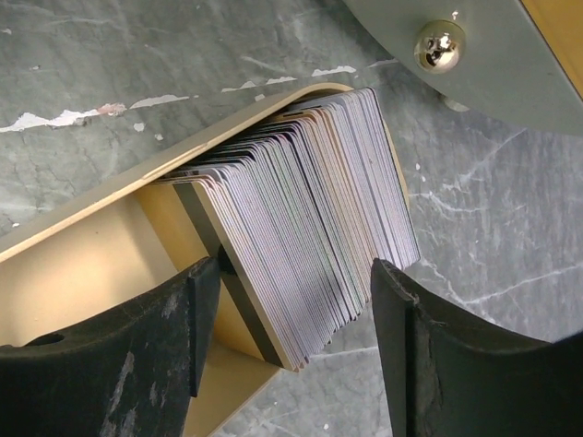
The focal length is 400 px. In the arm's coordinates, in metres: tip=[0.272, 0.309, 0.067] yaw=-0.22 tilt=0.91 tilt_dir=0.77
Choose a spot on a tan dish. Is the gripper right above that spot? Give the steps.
Tan dish: pixel (81, 260)
Spot straight below the gripper: (292, 266)
Error right in the picture: about -0.065 m
Error up in the picture: about 0.000 m
Picture right, in the arm's axes = (cos(yaw), sin(yaw)) = (cos(-0.22), sin(-0.22)) = (0.976, -0.218)
Picture up, in the arm's axes = (-sin(yaw), cos(yaw)) = (0.218, 0.976)
Move = error right * picture right + error up * picture up = -0.065 * (0.976, -0.218) + 0.000 * (0.218, 0.976) = (-0.063, 0.014) m
Target = tip + move = (0.272, 0.309) + (-0.063, 0.014) = (0.209, 0.323) m
Distance to move = sqrt((-0.063)^2 + 0.014^2) = 0.065 m
Lined up (within 0.02 m)? 0.065 >= 0.02, so no
